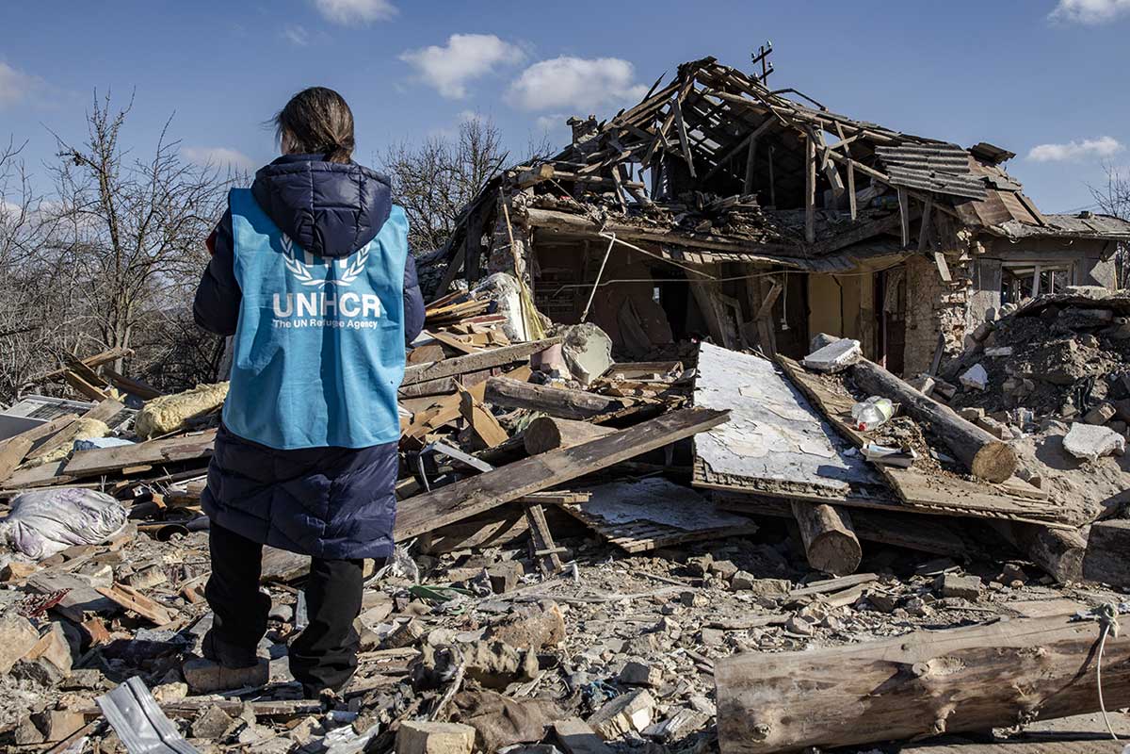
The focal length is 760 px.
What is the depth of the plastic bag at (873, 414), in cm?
554.3
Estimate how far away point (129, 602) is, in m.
3.348
